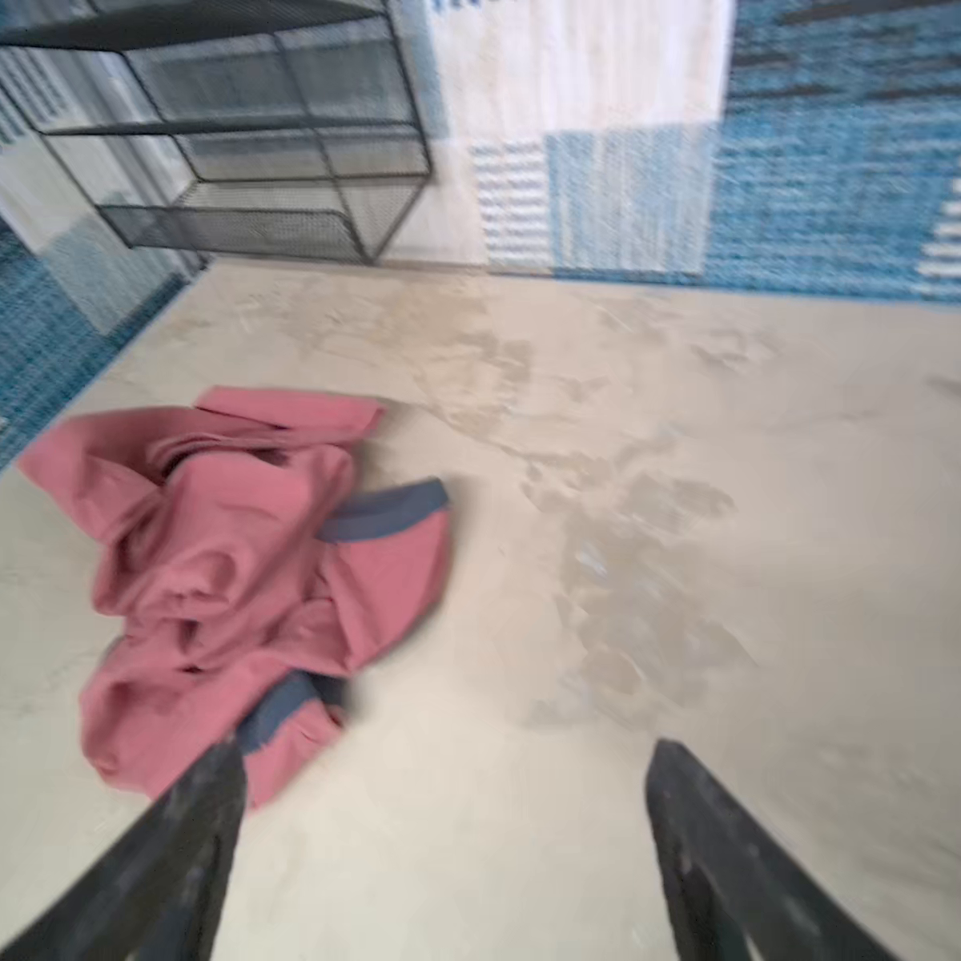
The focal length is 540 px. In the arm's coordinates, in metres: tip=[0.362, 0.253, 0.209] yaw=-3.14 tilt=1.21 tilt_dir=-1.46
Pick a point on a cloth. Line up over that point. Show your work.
Cloth: pixel (263, 582)
Spot straight below the gripper: (554, 904)
Error right in the picture ≈ -0.146 m
Error up in the picture ≈ 0.144 m
Picture right, in the arm's axes = (cos(yaw), sin(yaw)) = (cos(-3.14), sin(-3.14)) = (-1.000, -0.002)
Picture up, in the arm's axes = (-sin(yaw), cos(yaw)) = (0.002, -1.000)
Move = error right * picture right + error up * picture up = -0.146 * (-1.000, -0.002) + 0.144 * (0.002, -1.000) = (0.146, -0.144) m
Target = tip + move = (0.362, 0.253) + (0.146, -0.144) = (0.508, 0.109) m
Length of the move = sqrt(0.146^2 + (-0.144)^2) = 0.205 m
Lined up already (within 0.02 m)? 0.205 >= 0.02, so no
